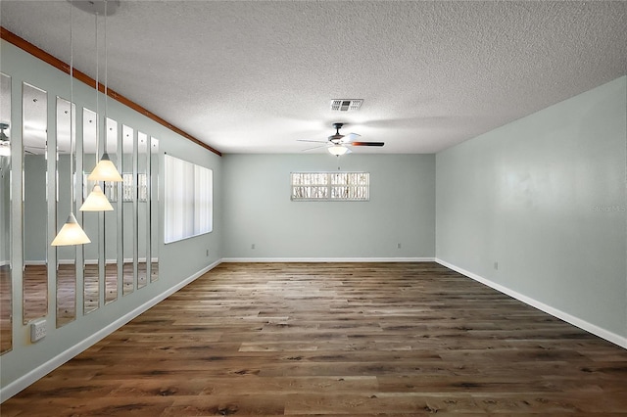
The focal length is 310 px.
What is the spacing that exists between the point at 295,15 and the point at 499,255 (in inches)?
185

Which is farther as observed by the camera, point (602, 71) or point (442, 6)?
point (602, 71)

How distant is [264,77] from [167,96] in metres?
1.26

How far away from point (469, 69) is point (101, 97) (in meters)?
3.54

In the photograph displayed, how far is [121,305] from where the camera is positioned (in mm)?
3451

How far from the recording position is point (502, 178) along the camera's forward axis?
4.84m

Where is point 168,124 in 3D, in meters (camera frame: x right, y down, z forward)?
(-2.13, -1.23, 4.52)

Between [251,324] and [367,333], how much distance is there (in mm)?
1301

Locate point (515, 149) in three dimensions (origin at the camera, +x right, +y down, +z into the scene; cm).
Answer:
(296, -87, 450)

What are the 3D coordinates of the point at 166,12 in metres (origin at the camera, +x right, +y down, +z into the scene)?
(-0.92, -1.23, 1.93)

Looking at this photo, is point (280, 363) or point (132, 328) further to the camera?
point (132, 328)

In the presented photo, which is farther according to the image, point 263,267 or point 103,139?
point 263,267

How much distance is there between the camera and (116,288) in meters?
3.34

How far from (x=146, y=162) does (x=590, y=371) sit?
5011 mm

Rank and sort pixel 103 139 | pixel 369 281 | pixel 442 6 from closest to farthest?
pixel 442 6 → pixel 103 139 → pixel 369 281

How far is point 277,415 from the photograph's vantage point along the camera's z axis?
1974 mm

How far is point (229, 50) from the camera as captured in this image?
7.86 ft

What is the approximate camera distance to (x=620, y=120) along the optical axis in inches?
118

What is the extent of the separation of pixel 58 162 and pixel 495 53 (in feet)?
12.1

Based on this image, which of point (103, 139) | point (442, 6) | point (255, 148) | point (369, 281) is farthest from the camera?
point (255, 148)

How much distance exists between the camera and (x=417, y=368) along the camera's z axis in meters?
2.52

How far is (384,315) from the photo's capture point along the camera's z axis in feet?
12.3

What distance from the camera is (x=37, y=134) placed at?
2377 mm
